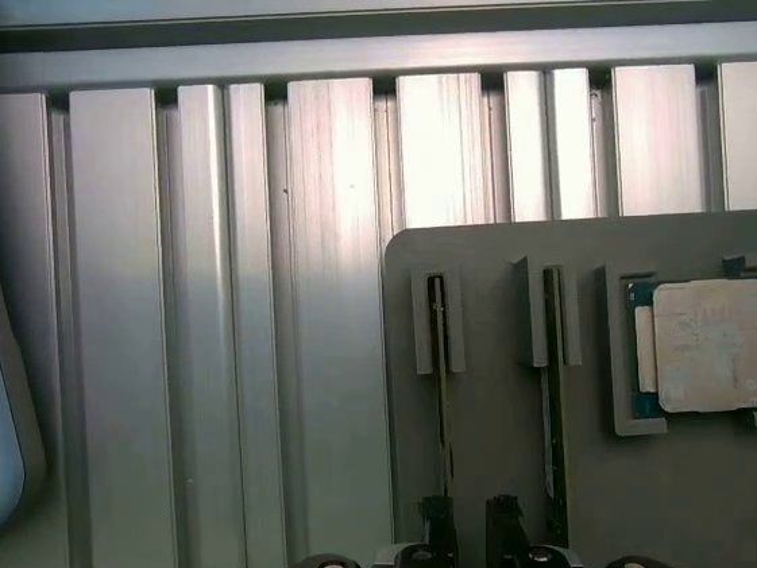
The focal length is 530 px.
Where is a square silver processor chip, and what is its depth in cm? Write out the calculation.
Position in the image: (711, 337)
Edge pixels: (709, 281), (717, 410)
Span in pixels = √((717 - 709)² + (410 - 281)²) = 129 px
Real span ≈ 4.3 cm
Depth = focal length · real span / span in pixels = 530 · 4.3 / 129 = 17.7 cm
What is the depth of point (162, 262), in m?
0.193
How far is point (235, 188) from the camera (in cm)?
19.4
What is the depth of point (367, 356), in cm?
19.2
